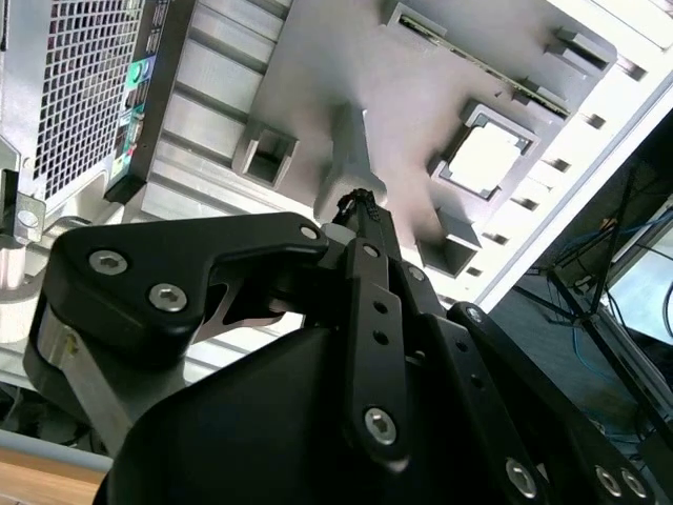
1. What distance is there between pixel x=651, y=168 and pixel x=381, y=219?
Options: 33.3 centimetres | 140.2 centimetres | 287.7 centimetres | 68.3 centimetres
140.2 centimetres
2. How much more distant from the viewpoint is pixel x=504, y=223 than pixel x=104, y=127?
Options: 11.8 centimetres | 2.7 centimetres | 5.7 centimetres
11.8 centimetres
3. What's the distance to pixel x=381, y=219 from the camera position?
Options: 9.2 centimetres | 15.7 centimetres
15.7 centimetres
4. Let me know the depth of pixel x=423, y=180.
Options: 34.0 centimetres | 66.1 centimetres
34.0 centimetres
